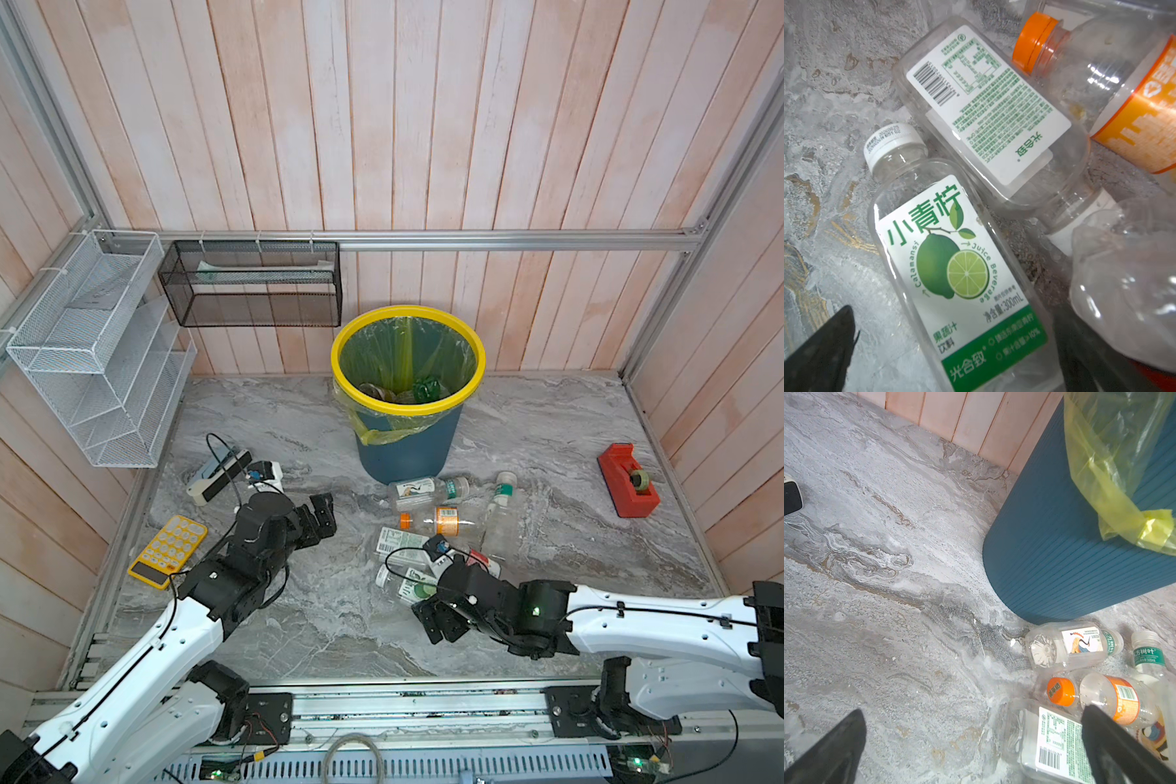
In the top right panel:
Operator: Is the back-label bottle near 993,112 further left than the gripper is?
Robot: Nope
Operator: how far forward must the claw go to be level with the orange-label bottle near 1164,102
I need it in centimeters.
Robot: 4.9 centimeters
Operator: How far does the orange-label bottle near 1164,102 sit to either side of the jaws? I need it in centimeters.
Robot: 10.3 centimeters right
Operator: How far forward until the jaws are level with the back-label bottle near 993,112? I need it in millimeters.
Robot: 75 millimeters
